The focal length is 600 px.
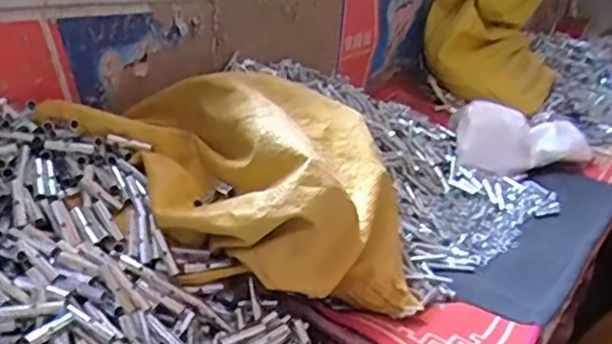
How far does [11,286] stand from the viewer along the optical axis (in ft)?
1.441

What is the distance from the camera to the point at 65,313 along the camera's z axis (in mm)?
436

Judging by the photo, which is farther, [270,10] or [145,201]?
[270,10]

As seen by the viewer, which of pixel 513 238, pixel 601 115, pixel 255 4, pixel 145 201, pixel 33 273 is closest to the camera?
pixel 33 273

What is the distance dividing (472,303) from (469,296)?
14mm

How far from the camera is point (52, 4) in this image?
2.034ft

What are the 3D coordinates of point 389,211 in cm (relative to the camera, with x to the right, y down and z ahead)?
(8.7, 4.1, 61.9)

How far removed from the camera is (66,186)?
0.551 m

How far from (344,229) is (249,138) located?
12.4cm

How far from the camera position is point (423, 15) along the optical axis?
1.444 m

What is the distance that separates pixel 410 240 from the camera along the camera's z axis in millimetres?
718

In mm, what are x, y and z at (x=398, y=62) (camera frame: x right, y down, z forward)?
(232, -275, 1489)

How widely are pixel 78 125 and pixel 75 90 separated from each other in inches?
4.36

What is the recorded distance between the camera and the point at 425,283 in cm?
64.0

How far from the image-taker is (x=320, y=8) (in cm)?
103.4

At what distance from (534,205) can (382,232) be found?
383mm

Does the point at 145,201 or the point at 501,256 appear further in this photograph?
the point at 501,256

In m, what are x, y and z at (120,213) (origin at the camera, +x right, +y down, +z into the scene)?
(-0.165, 0.037, 0.532)

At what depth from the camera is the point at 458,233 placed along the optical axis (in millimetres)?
759

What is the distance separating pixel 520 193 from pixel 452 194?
112 mm

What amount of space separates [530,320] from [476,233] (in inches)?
7.18

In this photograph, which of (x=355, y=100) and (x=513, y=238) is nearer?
(x=513, y=238)

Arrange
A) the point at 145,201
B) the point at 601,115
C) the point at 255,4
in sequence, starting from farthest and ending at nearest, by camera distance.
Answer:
the point at 601,115, the point at 255,4, the point at 145,201
